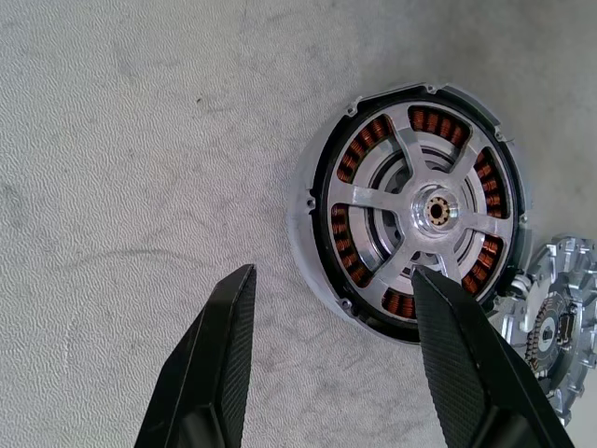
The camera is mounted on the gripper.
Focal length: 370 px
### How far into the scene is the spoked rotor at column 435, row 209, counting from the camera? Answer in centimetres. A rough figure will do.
Its depth is about 13 centimetres.

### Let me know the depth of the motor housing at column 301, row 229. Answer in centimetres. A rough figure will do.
Estimated at 12 centimetres.

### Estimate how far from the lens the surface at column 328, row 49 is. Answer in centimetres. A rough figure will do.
15 centimetres or so.

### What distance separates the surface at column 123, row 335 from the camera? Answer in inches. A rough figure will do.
The camera is 5 inches from the surface at column 123, row 335.

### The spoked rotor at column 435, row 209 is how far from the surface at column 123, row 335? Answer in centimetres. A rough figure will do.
Somewhere around 12 centimetres.

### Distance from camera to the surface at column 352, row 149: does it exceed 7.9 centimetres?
Yes.

